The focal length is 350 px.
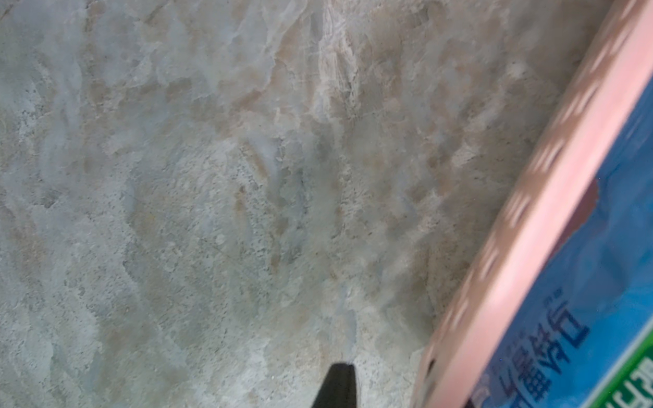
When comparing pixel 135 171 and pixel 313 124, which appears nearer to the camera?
pixel 313 124

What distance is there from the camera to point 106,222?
213 mm

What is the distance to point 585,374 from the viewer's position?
0.101 meters

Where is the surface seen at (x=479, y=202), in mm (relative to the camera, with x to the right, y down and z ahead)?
(64, 0, 139)

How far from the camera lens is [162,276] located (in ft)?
0.665

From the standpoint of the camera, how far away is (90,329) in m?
0.224

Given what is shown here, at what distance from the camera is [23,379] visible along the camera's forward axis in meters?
0.247

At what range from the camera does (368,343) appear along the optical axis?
0.163 metres

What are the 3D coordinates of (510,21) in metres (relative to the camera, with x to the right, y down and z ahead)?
(0.074, -0.069, 0.127)

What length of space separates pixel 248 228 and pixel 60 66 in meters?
0.136

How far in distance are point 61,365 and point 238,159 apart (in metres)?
0.158

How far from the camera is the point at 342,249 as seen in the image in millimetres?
164

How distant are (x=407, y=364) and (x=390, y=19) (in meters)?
0.143

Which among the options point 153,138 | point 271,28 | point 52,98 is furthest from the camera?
point 52,98

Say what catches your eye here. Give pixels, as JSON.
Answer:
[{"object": "pink wall", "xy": [600, 133]}]

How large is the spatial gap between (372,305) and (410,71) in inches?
3.88

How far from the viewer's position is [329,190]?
0.163m

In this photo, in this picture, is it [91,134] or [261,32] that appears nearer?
[261,32]
